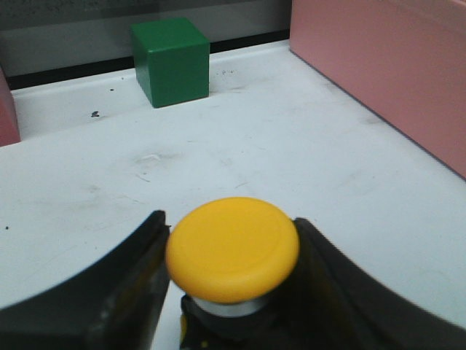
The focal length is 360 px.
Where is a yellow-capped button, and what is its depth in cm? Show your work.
Pixel: (234, 248)
Edges: (167, 265), (297, 235)
Apparent span = √((297 − 167)² + (265 − 235)²) = 133 px
Physical span ≈ 3.8 cm
Depth = focal length × physical span ÷ apparent span = 360 × 3.8 ÷ 133 = 10.3 cm
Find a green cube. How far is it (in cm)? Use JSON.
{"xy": [170, 50], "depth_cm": 26.0}
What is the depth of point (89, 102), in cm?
28.5
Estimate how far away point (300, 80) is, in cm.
33.0
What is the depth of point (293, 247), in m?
0.101
